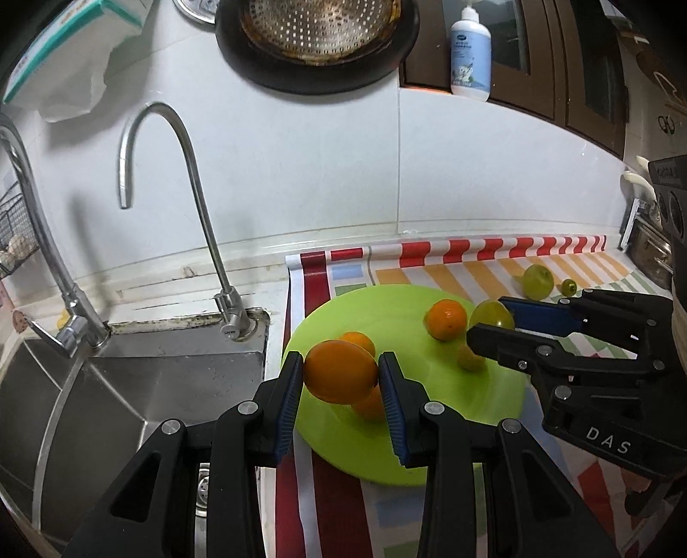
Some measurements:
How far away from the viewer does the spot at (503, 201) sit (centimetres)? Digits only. 34.6
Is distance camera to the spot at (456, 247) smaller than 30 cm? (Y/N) N
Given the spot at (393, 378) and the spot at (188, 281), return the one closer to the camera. spot at (393, 378)
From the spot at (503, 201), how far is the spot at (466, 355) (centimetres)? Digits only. 28.5
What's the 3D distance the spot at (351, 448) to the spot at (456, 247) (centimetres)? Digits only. 30.5
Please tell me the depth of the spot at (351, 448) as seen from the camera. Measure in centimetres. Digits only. 16.1
